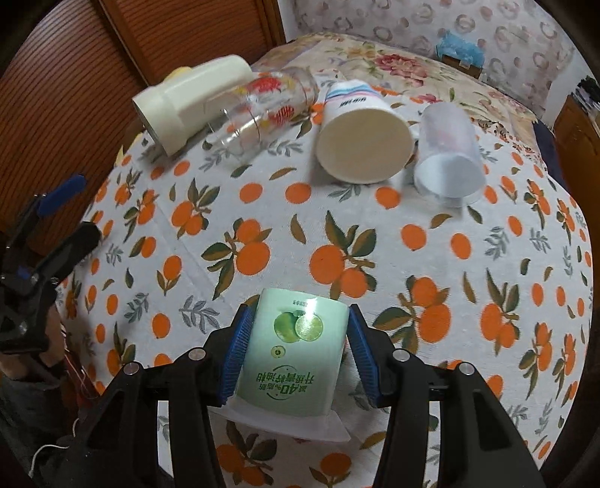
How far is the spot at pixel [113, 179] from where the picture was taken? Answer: Roughly 24.7 cm.
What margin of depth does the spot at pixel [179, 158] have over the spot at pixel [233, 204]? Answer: Roughly 3.9 cm.
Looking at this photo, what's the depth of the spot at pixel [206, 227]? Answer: Roughly 18.6 cm.
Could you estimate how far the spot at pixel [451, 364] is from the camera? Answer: Roughly 11.9 cm.
